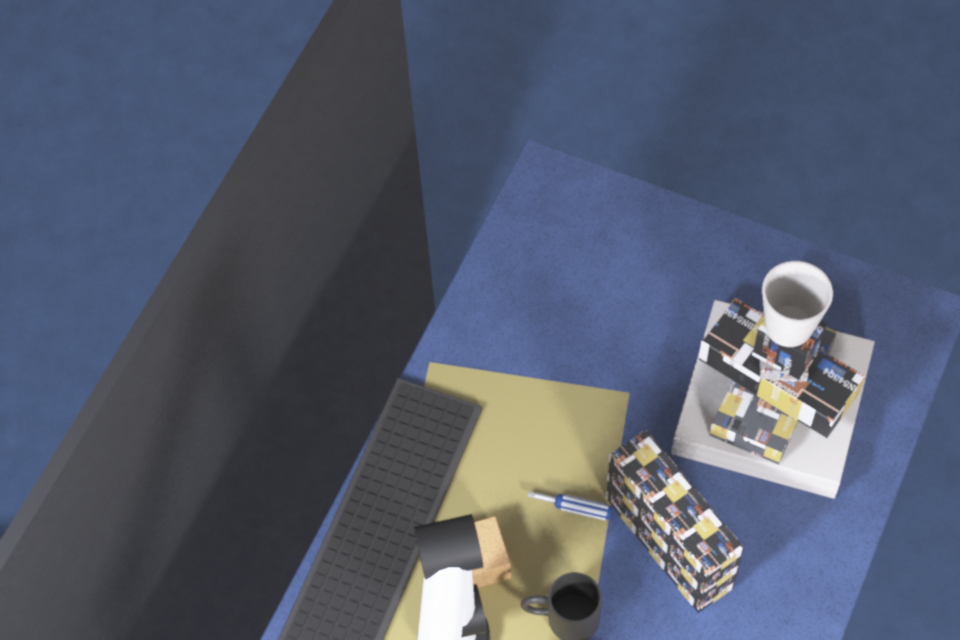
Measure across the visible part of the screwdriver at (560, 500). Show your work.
Real size: about 11.7 cm
Edge pixels: (528, 493), (610, 513)
Apparent size = sqrt((610 - 528)^2 + (513 - 493)^2) = 84 px
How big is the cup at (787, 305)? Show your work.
Real size: about 10.4 cm
Edge pixels: (769, 335), (813, 266)
Apparent size = sqrt((813 - 769)^2 + (335 - 266)^2) = 82 px
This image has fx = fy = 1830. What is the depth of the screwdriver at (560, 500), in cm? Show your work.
Depth = focal length * real size / apparent size = 1830 * 11.7 / 84 = 254.9 cm
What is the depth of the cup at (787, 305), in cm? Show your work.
Depth = focal length * real size / apparent size = 1830 * 10.4 / 82 = 232.1 cm
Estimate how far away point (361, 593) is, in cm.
244.6
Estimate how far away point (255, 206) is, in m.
2.420
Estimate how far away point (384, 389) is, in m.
3.354
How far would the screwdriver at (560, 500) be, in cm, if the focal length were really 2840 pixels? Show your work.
Depth = focal length * real size / apparent size = 2840 * 11.7 / 84 = 395.6 cm
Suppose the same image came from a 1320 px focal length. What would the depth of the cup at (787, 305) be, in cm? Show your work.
Depth = focal length * real size / apparent size = 1320 * 10.4 / 82 = 167.4 cm
